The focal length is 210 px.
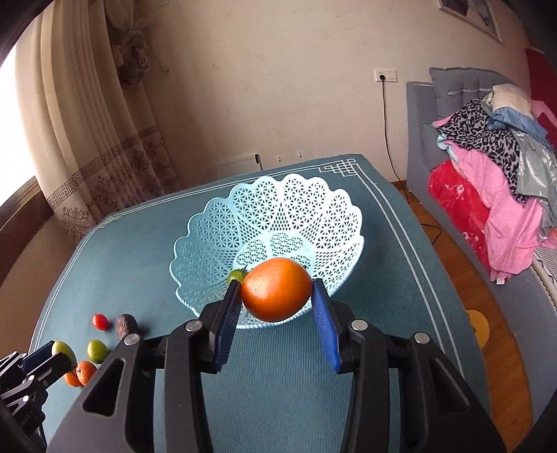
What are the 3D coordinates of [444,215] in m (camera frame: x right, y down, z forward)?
(1.099, -0.098, 1.085)

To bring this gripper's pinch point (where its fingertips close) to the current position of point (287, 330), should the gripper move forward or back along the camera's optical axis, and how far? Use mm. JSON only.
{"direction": "forward", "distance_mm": 68}

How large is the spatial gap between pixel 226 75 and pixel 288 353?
1.406 meters

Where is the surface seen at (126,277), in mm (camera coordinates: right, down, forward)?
(-264, 83, 303)

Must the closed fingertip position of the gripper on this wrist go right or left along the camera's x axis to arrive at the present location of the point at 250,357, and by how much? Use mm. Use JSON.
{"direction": "left", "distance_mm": 26}

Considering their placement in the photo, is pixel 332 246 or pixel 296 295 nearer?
pixel 296 295

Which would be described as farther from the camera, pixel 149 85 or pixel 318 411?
pixel 149 85

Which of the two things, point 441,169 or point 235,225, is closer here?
point 235,225

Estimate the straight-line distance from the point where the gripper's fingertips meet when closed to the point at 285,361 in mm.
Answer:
95

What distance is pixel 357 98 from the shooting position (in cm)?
114.4

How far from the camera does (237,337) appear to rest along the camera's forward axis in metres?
0.201

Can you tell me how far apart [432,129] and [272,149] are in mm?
1110

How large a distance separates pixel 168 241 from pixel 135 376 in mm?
343

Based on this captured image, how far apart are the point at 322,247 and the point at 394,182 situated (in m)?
1.623

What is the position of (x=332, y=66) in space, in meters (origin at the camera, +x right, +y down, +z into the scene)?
(0.355, -1.022, 1.019)

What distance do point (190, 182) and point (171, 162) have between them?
0.704 feet

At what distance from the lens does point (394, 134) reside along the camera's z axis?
1288mm

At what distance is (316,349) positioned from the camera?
17.5cm

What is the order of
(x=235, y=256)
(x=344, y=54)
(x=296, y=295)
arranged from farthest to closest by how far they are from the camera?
(x=344, y=54), (x=235, y=256), (x=296, y=295)

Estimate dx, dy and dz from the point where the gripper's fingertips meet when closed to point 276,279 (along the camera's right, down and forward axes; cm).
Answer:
(-0.1, -1.1, -2.3)

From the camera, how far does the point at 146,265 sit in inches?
12.42

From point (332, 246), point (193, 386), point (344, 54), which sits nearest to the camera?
point (193, 386)

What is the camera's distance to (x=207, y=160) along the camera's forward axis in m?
1.383

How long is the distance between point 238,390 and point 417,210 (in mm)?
1615

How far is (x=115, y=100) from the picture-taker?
0.696 meters

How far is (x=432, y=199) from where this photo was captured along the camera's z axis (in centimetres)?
119.1

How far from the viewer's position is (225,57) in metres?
0.962
